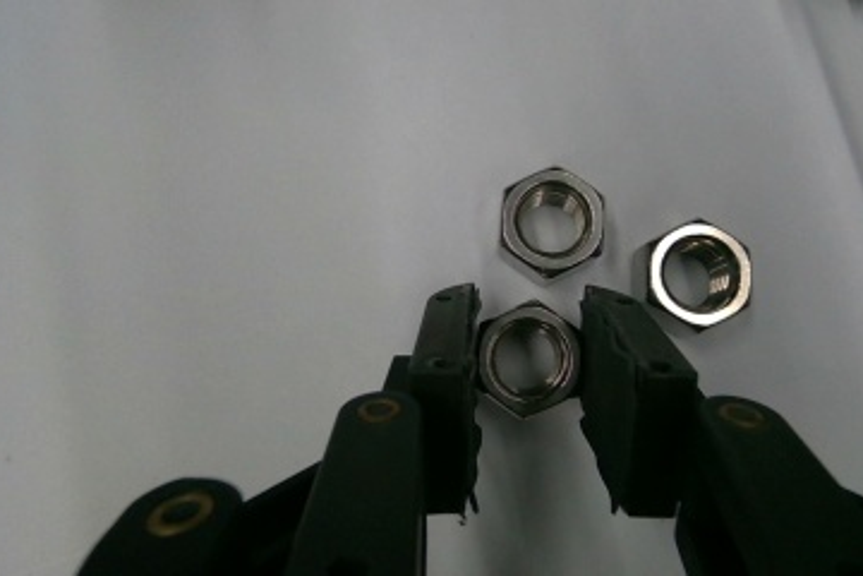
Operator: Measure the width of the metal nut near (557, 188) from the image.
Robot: 2.0cm.
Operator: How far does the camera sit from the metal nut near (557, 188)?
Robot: 10.9cm.
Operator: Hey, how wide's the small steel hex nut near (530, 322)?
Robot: 1.8cm.
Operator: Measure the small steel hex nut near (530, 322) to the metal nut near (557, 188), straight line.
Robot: 3.2cm.
